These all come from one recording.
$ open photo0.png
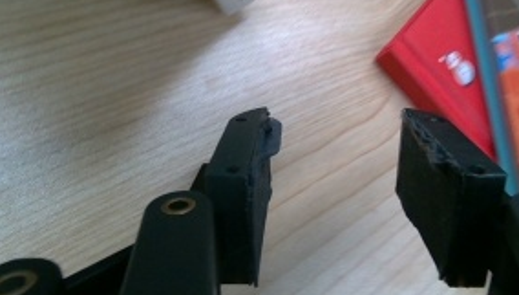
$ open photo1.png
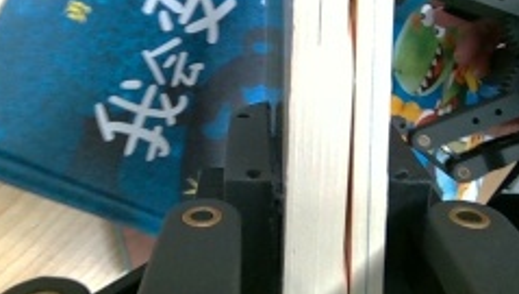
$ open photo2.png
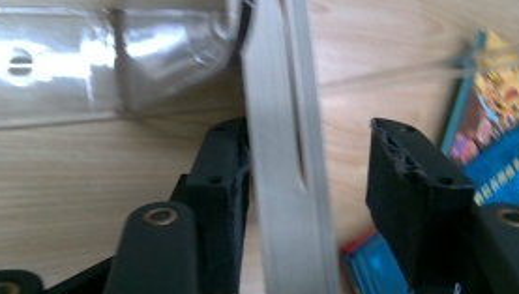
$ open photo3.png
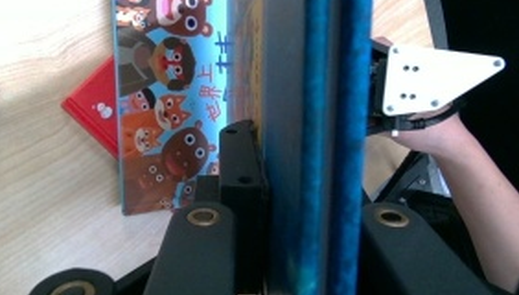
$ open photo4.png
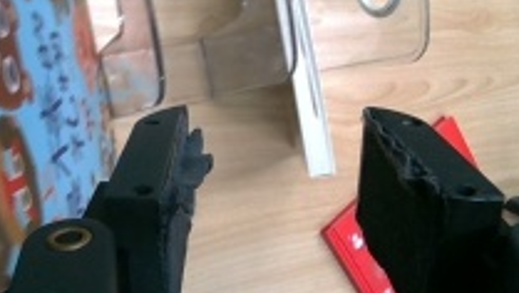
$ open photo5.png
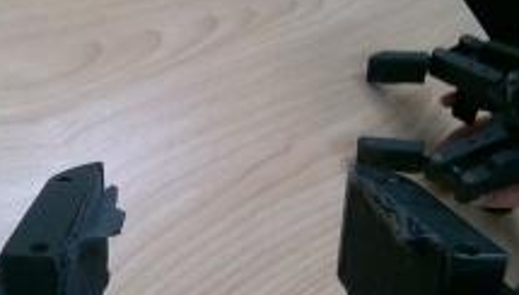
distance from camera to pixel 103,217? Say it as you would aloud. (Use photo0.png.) One hundred four millimetres.
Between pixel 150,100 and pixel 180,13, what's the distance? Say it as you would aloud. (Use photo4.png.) One hundred thirty-six millimetres.
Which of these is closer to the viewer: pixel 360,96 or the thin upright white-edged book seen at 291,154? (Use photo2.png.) The thin upright white-edged book seen at 291,154.
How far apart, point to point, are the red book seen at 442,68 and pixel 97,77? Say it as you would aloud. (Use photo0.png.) One hundred fifteen millimetres.
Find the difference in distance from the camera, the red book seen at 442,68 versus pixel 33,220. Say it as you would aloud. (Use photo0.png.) Forty-one millimetres.
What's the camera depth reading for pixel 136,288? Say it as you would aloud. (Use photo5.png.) Two hundred thirty millimetres.
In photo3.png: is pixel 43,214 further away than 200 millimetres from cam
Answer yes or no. Yes.
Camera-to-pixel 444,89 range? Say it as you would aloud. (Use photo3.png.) Three hundred twelve millimetres.
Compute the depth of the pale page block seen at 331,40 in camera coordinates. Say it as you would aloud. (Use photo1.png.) Seventy-two millimetres.
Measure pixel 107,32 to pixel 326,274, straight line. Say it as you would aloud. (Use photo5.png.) One hundred eighty-four millimetres.
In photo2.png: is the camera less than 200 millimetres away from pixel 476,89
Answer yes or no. No.
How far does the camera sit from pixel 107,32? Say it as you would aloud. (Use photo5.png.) Two hundred eighty-seven millimetres.
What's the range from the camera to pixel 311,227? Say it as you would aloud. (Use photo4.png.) Four hundred fifty-seven millimetres.
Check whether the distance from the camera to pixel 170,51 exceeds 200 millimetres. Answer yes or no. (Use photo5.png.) Yes.
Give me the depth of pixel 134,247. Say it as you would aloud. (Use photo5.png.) Two hundred thirty-nine millimetres.
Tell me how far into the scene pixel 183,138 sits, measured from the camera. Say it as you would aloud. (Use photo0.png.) One hundred fourteen millimetres.
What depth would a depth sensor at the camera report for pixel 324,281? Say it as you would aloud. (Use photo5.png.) Three hundred two millimetres.
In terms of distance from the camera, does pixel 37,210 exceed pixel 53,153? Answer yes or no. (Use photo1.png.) Yes.
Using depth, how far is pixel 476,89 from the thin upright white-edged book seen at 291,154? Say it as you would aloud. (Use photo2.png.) Two hundred thirty-four millimetres.
